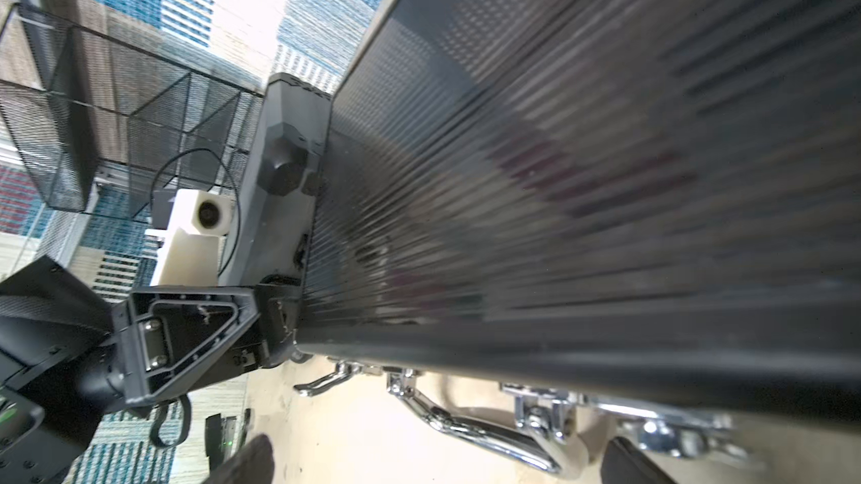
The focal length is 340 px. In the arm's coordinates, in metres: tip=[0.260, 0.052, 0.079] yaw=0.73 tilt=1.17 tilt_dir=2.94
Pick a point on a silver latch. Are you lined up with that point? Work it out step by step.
Silver latch: pixel (539, 414)
Spot straight below the gripper: (550, 446)
Error right in the image ~ 0.006 m (measured parallel to the ground, though from here the point appears left of the landing spot)
Error up in the image ~ 0.010 m
Image right, in the arm's axes = (cos(yaw), sin(yaw)) = (cos(0.73), sin(0.73)) = (0.745, 0.667)
Image up, in the arm's axes = (-sin(yaw), cos(yaw)) = (-0.667, 0.745)
Move = error right * image right + error up * image up = 0.006 * (0.745, 0.667) + 0.010 * (-0.667, 0.745) = (-0.002, 0.011) m
Target = tip + move = (0.260, 0.052) + (-0.002, 0.011) = (0.258, 0.063) m
Distance to move = sqrt((-0.002)**2 + 0.011**2) = 0.011 m
Lined up (within 0.02 m)? 0.011 < 0.02, so yes
